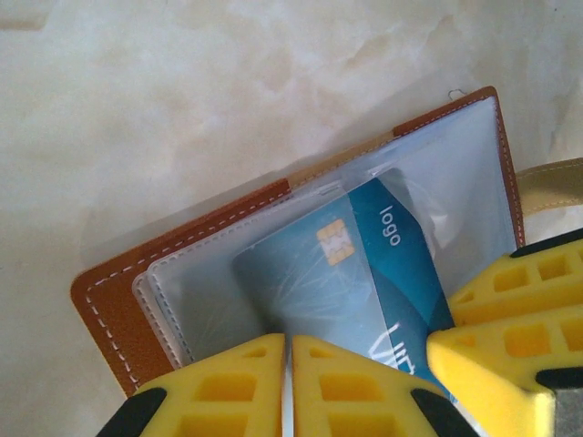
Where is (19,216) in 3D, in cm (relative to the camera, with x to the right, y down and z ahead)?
(-5.5, -0.1, 7.3)

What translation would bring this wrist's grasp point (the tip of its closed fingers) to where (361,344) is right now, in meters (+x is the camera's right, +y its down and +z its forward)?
(0.021, 0.001, 0.009)

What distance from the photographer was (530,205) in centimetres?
16.0

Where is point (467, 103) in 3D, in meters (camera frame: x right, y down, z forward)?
(0.071, -0.046, 0.138)

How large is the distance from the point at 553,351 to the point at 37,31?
13.5cm

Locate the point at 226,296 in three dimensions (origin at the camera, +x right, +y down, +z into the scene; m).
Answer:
(-0.015, 0.018, 0.088)

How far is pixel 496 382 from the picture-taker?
0.086m

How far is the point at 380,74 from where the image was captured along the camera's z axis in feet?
0.389

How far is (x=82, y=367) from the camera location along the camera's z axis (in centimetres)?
8.0

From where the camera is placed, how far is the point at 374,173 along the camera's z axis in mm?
109

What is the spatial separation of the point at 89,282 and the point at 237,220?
36 mm

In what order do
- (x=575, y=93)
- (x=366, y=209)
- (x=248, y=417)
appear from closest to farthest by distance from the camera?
(x=248, y=417)
(x=366, y=209)
(x=575, y=93)

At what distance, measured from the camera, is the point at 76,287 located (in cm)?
7.8

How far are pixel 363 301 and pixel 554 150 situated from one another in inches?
5.87

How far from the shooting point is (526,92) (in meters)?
0.163

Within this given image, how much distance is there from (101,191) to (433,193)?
10.1 cm

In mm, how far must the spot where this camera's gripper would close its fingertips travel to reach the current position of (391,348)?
33

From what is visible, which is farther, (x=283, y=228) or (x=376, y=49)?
(x=376, y=49)

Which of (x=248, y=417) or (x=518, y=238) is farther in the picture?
(x=518, y=238)

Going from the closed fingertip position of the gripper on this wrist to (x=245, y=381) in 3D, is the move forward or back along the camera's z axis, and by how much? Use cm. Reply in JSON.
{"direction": "back", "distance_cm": 2.2}

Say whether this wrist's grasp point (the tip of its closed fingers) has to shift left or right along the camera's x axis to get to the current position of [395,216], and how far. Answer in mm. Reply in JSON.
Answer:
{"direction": "right", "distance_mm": 31}

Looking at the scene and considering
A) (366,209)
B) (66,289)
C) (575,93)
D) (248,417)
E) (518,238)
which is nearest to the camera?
(248,417)

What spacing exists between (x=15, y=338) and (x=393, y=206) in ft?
0.313

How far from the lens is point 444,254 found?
0.418ft

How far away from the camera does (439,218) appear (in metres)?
0.124

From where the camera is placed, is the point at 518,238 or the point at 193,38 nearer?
the point at 193,38

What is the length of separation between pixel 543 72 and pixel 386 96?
0.106 m
